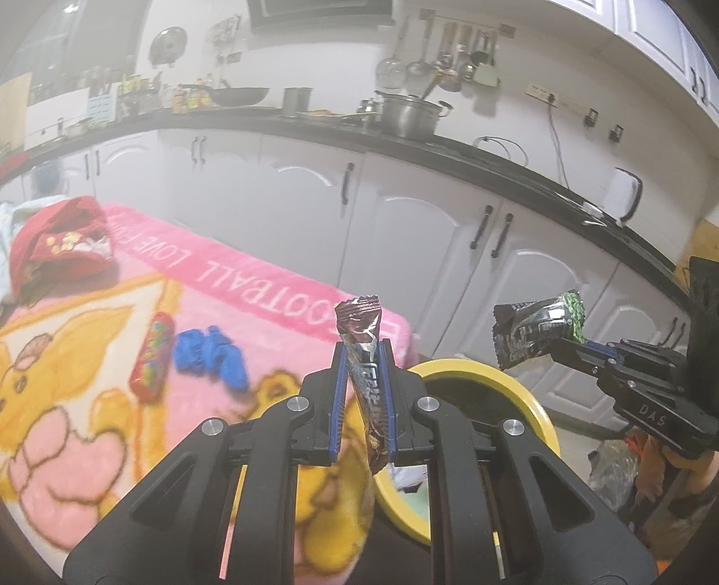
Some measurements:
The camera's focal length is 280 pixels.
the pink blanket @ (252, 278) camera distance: 362 mm
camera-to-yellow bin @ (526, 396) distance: 333 mm
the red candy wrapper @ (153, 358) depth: 191 mm
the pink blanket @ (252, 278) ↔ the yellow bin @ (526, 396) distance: 432 mm
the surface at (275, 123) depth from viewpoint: 750 mm
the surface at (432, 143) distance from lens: 966 mm
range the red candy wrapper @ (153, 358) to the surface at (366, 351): 207 mm
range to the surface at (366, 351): 112 mm
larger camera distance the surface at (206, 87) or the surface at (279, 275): the surface at (206, 87)
